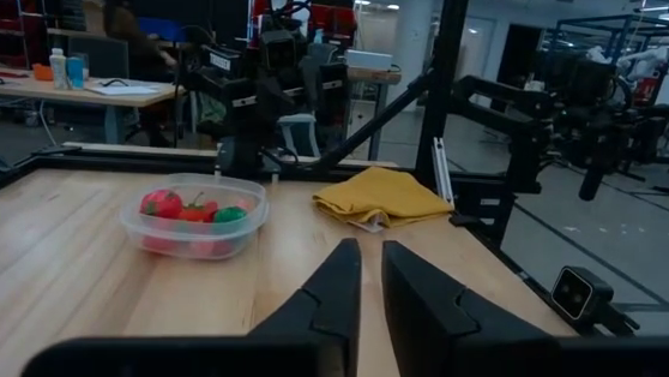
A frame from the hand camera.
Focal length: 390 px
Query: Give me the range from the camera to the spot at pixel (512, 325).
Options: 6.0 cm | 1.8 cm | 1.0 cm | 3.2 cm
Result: 6.0 cm
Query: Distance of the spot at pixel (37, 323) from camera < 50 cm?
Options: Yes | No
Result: Yes
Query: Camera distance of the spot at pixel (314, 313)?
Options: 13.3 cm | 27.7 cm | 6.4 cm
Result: 6.4 cm
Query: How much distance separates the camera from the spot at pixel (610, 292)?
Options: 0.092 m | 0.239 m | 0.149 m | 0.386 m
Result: 0.386 m
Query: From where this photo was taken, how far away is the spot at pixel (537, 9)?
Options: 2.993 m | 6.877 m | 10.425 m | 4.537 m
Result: 4.537 m
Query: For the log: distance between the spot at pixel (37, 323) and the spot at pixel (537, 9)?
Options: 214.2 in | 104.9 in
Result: 214.2 in
